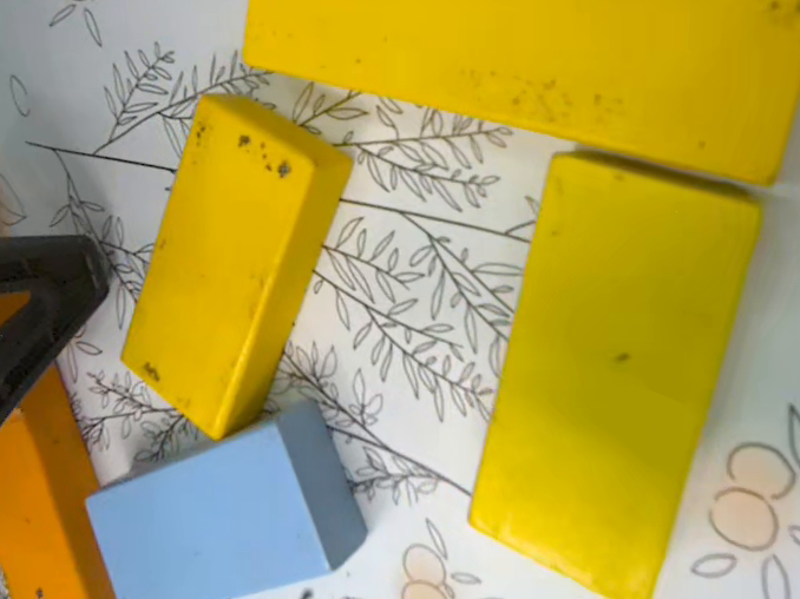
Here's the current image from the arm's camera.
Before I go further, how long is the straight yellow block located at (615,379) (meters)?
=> 0.060m.
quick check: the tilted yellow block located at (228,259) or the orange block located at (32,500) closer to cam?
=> The tilted yellow block is closest.
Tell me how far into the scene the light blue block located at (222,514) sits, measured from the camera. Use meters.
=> 0.161m, roughly.
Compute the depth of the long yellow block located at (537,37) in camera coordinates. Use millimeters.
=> That's 121mm.
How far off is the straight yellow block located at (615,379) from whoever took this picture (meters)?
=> Roughly 0.119m from the viewpoint.
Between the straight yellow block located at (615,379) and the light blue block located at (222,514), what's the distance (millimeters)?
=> That's roughly 84mm.
